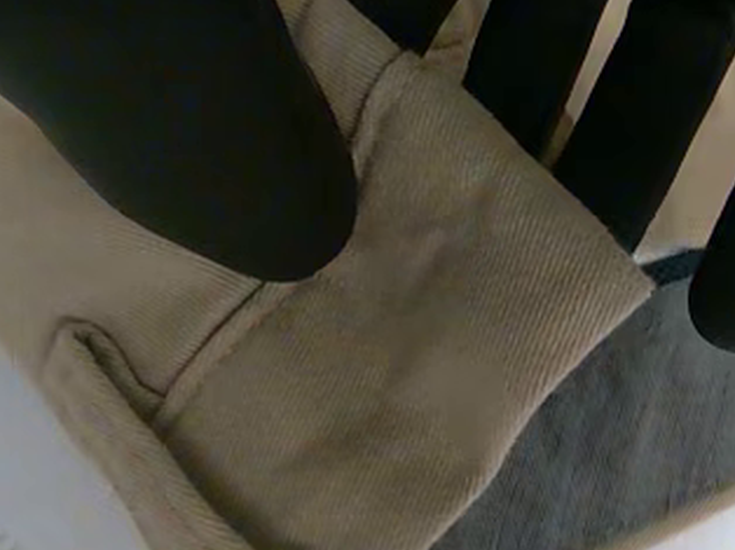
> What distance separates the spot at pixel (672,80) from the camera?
0.138m
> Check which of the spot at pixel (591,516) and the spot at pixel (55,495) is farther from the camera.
The spot at pixel (591,516)
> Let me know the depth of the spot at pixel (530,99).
0.146m
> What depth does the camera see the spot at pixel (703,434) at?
0.172m
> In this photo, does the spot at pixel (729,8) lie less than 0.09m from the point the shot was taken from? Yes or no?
No
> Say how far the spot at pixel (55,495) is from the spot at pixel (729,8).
0.122m
